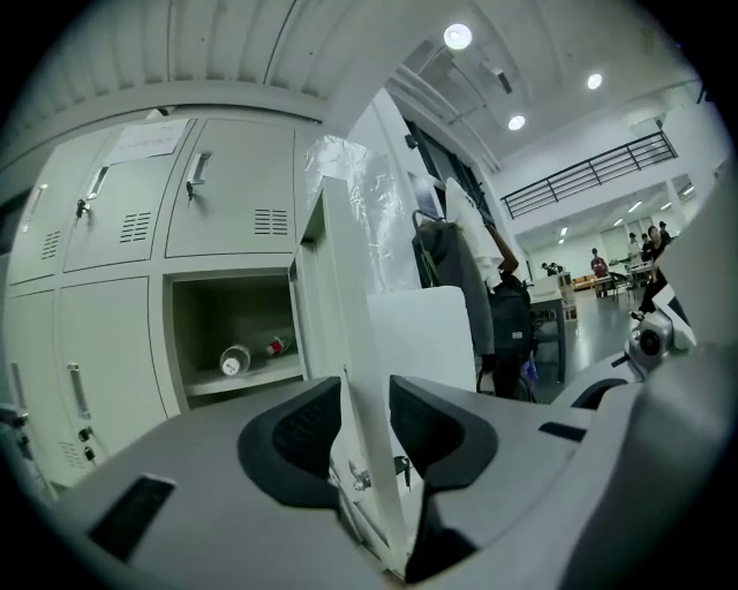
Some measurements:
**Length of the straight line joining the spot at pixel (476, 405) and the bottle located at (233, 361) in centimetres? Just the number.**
37.8

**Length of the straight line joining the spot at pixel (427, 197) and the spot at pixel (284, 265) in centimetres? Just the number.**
172.7

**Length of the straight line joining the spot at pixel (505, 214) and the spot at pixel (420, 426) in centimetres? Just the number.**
635.4

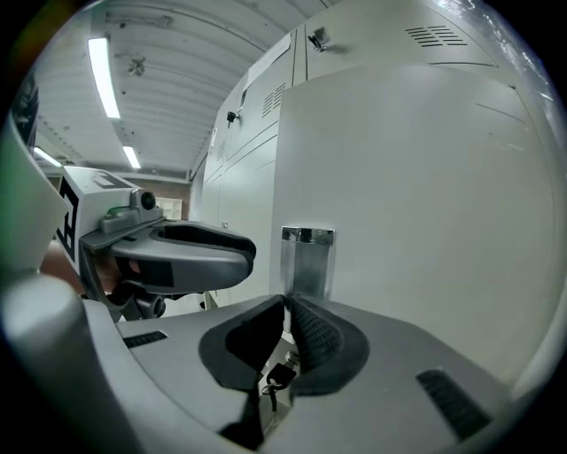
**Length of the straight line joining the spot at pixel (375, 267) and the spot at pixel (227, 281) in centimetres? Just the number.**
12.4

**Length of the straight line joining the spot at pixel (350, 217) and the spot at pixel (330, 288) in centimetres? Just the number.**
7.9

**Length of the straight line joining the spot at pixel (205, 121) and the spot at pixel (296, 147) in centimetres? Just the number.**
285.2

